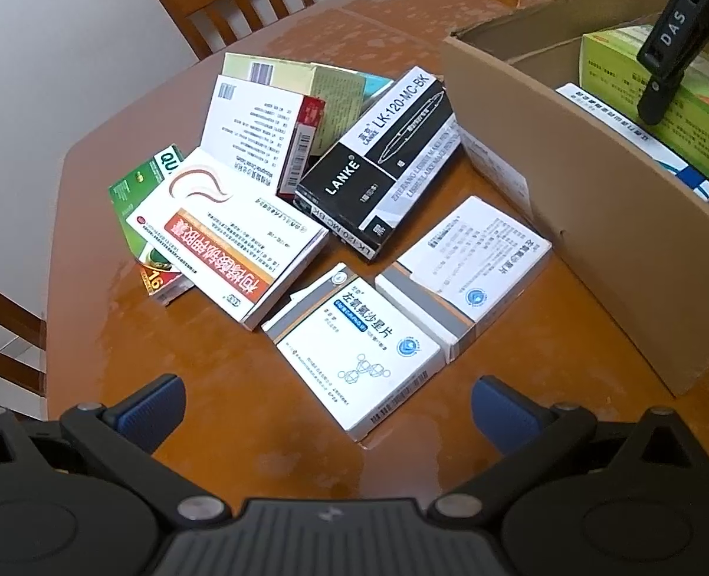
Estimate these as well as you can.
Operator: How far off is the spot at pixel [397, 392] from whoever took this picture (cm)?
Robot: 20.3
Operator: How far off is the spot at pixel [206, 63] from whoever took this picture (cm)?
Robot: 54.3
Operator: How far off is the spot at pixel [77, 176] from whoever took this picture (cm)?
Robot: 47.6
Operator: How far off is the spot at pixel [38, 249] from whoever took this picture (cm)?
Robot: 107.3
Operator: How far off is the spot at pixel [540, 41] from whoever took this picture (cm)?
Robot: 23.9
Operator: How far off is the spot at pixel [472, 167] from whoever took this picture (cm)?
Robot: 29.0
